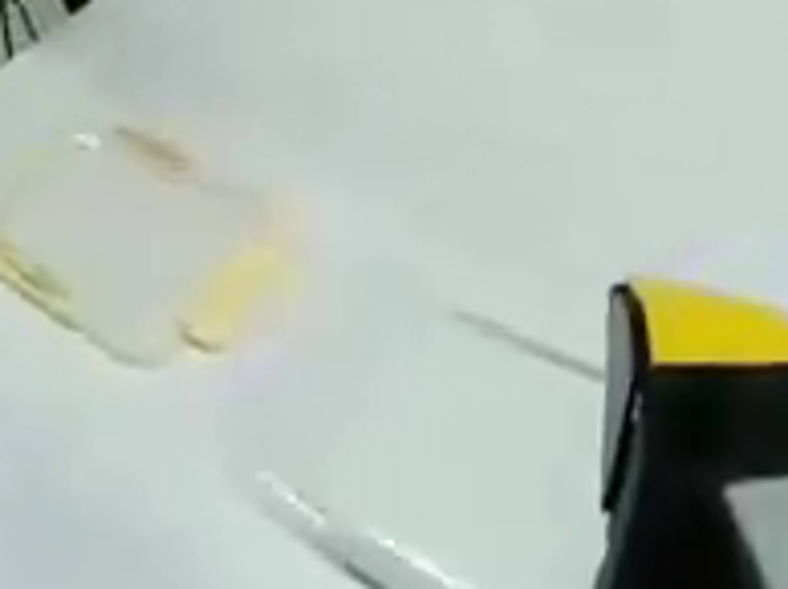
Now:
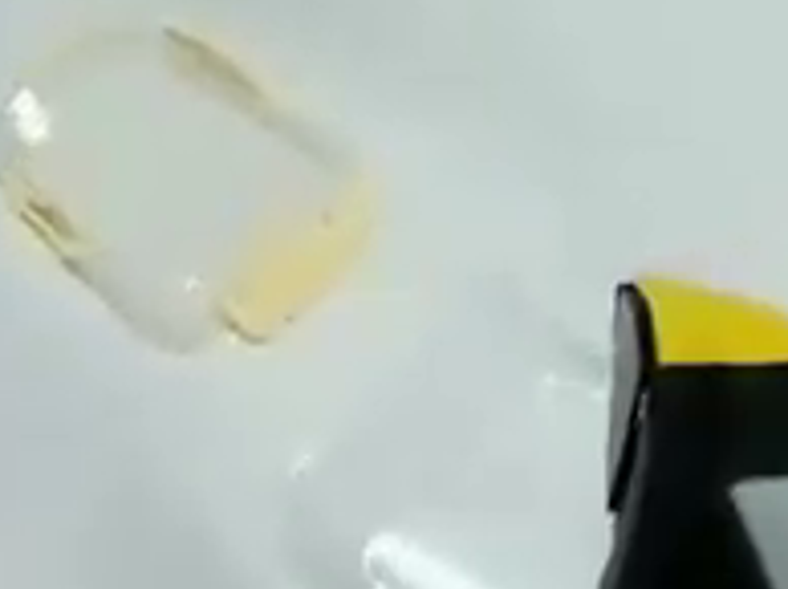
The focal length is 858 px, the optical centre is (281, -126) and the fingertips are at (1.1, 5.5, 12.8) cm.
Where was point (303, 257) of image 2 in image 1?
[252, 284]
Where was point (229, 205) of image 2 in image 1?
[182, 253]
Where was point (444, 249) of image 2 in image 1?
[363, 264]
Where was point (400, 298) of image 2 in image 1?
[329, 304]
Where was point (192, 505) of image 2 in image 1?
[180, 484]
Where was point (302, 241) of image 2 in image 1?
[250, 273]
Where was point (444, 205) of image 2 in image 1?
[360, 231]
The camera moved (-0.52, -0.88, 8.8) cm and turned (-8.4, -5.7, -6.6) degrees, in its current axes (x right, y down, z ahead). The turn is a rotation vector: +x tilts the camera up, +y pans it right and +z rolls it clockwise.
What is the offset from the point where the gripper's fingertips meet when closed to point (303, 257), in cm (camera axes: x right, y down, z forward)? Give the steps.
Match in image 1: (252, 284)
Lens distortion: too large to triangulate
Depth by eye ≈ 28.5 cm
Right of the camera ≈ 0.8 cm
Down from the camera ≈ 13.7 cm
From the fingertips = (right, down, depth) − fingertips = (0.8, 13.7, 28.5) − (1.1, 5.5, 12.8) = (-0.3, 8.2, 15.7) cm
If I closed now, would that point be between the fingertips? no
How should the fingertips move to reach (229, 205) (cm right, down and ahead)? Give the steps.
Match in image 1: (182, 253)
Lens distortion: too large to triangulate
Depth by eye ≈ 31.5 cm
Right of the camera ≈ -2.0 cm
Down from the camera ≈ 12.8 cm
From the fingertips = (right, down, depth) − fingertips = (-2.0, 12.8, 31.5) − (1.1, 5.5, 12.8) = (-3.1, 7.3, 18.7) cm
If I closed now, would that point be between the fingertips? no
